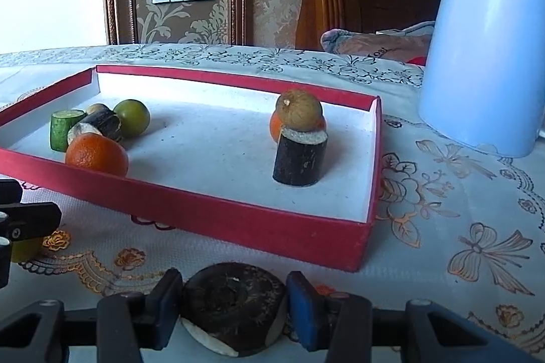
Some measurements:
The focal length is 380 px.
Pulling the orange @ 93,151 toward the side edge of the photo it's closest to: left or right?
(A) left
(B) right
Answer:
A
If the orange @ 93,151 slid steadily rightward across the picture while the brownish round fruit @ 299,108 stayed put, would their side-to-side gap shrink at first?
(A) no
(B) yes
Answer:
B
